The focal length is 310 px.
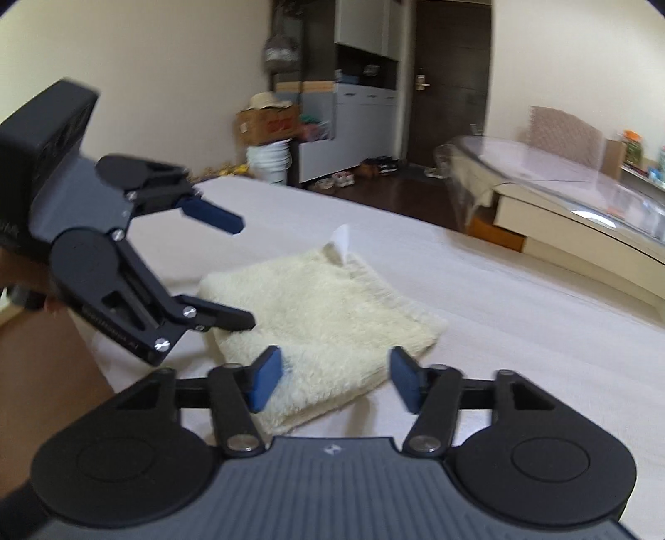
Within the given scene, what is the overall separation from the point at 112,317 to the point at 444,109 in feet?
11.298

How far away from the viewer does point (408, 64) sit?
8.766 ft

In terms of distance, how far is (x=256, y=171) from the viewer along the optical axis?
6.533 feet

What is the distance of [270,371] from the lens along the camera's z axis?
0.382 ft

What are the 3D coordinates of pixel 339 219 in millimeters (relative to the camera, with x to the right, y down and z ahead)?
(8, -80, 397)

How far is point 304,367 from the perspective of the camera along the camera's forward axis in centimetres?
16.4

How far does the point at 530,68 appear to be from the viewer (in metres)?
1.112

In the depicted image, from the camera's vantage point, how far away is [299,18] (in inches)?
72.12

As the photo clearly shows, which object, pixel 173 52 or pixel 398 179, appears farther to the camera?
pixel 398 179

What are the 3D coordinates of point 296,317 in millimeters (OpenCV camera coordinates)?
(-25, 24, 207)

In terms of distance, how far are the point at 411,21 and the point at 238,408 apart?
3.760 m

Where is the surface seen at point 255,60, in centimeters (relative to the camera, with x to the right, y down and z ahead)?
(-57.2, -161.9, 178.2)

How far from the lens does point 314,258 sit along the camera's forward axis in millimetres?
274

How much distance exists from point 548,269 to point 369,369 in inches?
11.51

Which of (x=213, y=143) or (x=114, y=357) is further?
(x=213, y=143)

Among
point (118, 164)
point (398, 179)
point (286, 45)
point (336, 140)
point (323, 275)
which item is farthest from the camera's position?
point (398, 179)

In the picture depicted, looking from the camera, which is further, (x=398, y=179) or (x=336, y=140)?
(x=398, y=179)

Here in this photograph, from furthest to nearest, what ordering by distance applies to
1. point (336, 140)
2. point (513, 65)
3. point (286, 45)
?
1. point (336, 140)
2. point (286, 45)
3. point (513, 65)

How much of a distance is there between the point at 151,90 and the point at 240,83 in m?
0.683

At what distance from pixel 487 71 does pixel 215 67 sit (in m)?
2.486

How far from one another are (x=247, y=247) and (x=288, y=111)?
1.971 m

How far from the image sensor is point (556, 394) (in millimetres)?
165

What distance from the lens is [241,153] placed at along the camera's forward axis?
207.3 centimetres
